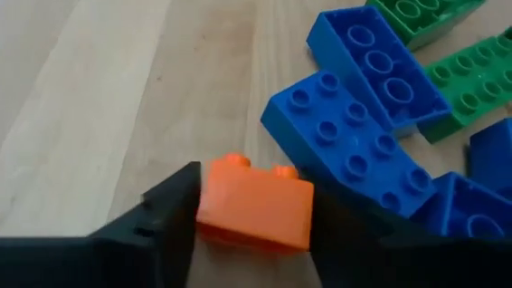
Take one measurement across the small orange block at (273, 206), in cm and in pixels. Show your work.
True size ≈ 3.3 cm
Endpoints: (201, 194), (312, 213)
Size in the image = √((312 - 201)² + (213 - 194)²) = 113 px
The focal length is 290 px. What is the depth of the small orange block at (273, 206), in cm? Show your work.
Depth = focal length · true size / size in the image = 290 · 3.3 / 113 = 8.5 cm
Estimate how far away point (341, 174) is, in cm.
10.2
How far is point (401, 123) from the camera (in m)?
0.112
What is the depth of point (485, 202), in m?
0.102
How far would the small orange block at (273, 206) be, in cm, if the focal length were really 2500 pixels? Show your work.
Depth = focal length · true size / size in the image = 2500 · 3.3 / 113 = 73.0 cm
